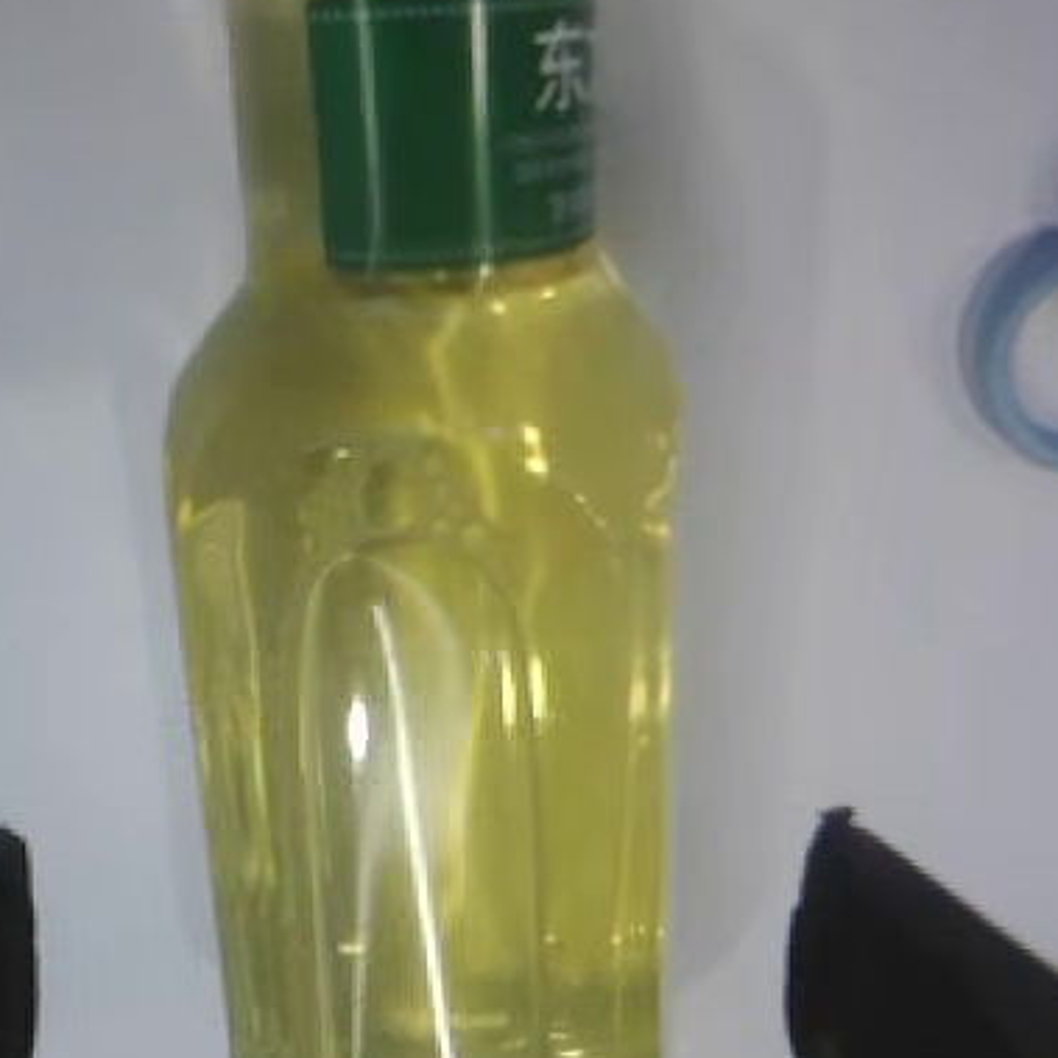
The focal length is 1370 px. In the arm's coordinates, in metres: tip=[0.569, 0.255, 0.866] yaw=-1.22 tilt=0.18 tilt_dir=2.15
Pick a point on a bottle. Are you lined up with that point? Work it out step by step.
Bottle: at (422, 445)
Going straight down, the gripper lands at: (466, 704)
Gap right in the picture ≈ -0.005 m
Gap up in the picture ≈ 0.032 m
Picture right, in the arm's axes = (cos(yaw), sin(yaw)) = (cos(-1.22), sin(-1.22)) = (0.344, -0.939)
Picture up, in the arm's axes = (-sin(yaw), cos(yaw)) = (0.939, 0.344)
Move = gap right × picture right + gap up × picture up = -0.005 × (0.344, -0.939) + 0.032 × (0.939, 0.344) = (0.028, 0.016) m
Target = tip + move = (0.569, 0.255) + (0.028, 0.016) = (0.597, 0.271) m
Length of the move = √(0.028² + 0.016²) = 0.032 m
Lined up (within 0.02 m)? 0.032 ≥ 0.02, so no
